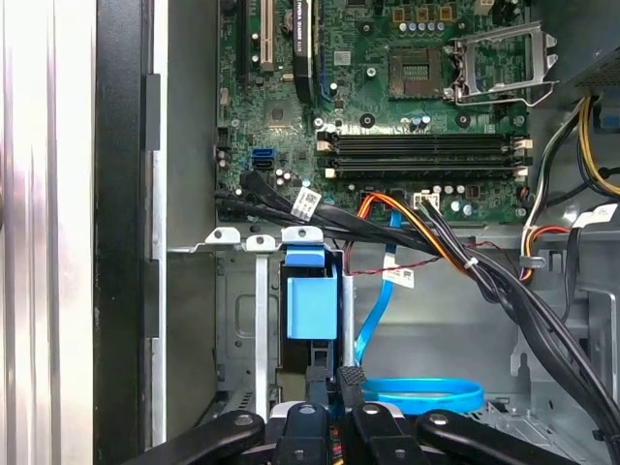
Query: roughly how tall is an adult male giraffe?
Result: about 5 to 5.5 metres
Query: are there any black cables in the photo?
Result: yes, a thick bundle of black cables runs across the case.
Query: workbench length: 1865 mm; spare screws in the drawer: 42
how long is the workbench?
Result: the workbench is 1865 mm long.
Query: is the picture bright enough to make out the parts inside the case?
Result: yes, it's well lit and the parts are easy to make out.
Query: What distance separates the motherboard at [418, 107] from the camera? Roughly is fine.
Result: About 0.30 metres
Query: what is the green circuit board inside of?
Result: a grey metal computer case
